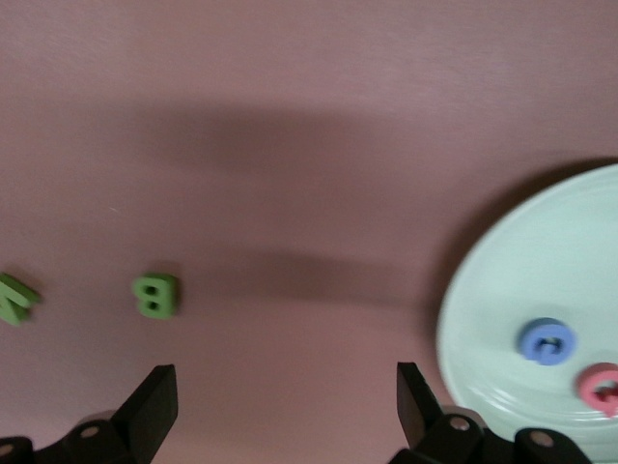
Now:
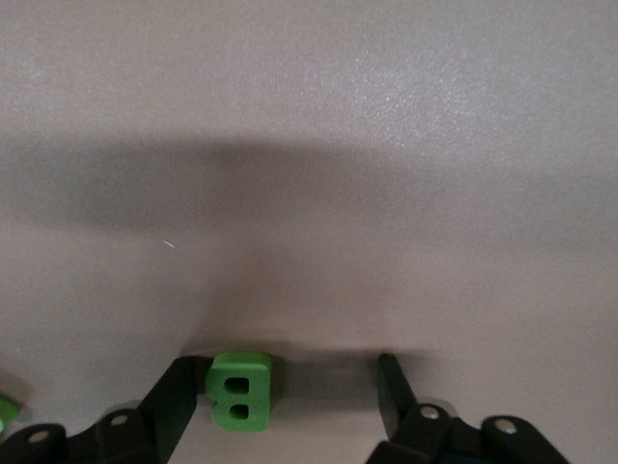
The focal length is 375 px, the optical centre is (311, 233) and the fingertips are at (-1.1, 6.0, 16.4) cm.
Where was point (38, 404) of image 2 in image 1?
[50, 295]
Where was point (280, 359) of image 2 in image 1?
[179, 278]
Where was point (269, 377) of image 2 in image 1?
[172, 287]
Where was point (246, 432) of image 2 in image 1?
[159, 319]
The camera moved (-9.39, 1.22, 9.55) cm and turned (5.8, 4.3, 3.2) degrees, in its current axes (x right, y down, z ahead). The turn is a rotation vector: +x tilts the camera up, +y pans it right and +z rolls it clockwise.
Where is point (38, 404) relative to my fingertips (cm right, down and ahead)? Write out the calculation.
In image 1: (50, 295)
Lens distortion: small
With the camera's turn undone = (50, 295) rotated by (-5.8, -4.3, -3.2) degrees = (4, 356)
Parallax in y = 356 - 404 = -48 px
Pixels from centre = 356 - 233 = 123 px
Depth = (focal length · move down - pixels from centre · move ahead) / parallax = (375 · 1.22 - 123 · 9.55) / (-48) = (457.5 - 1174.65) / (-48) = -717.15 / (-48) = 14.9 cm
Right of the camera = (x - centre x) · depth / focal length = (38 - 311) · 14.9 / 375 = -10.8 cm
Down from the camera = (y - centre y) · depth / focal length = (404 - 233) · 14.9 / 375 = 6.8 cm
Offset = (right, down, depth) - fingertips = (-10.8, 6.8, 14.9) - (-1.1, 6.0, 16.4) = (-9.7, 0.8, -1.5) cm
Between the fingers? no
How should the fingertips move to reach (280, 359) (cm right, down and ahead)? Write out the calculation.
In image 1: (179, 278)
Lens distortion: small
With the camera's turn undone = (179, 278) rotated by (-5.8, -4.3, -3.2) degrees = (148, 328)
Parallax in x = 148 - 280 = -132 px
Pixels from centre = 148 - 311 = -163 px
Depth = (focal length · move right - pixels from centre · move ahead) / parallax = (375 · (-9.39) - (-163) · 9.55) / (-132) = (-3521.25 - (-1556.65)) / (-132) = -1964.6 / (-132) = 14.9 cm
Right of the camera = (x - centre x) · depth / focal length = (280 - 311) · 14.9 / 375 = -1.2 cm
Down from the camera = (y - centre y) · depth / focal length = (359 - 233) · 14.9 / 375 = 5.0 cm
Offset = (right, down, depth) - fingertips = (-1.2, 5.0, 14.9) - (-1.1, 6.0, 16.4) = (-0.1, -1.0, -1.5) cm
Between the fingers? maybe
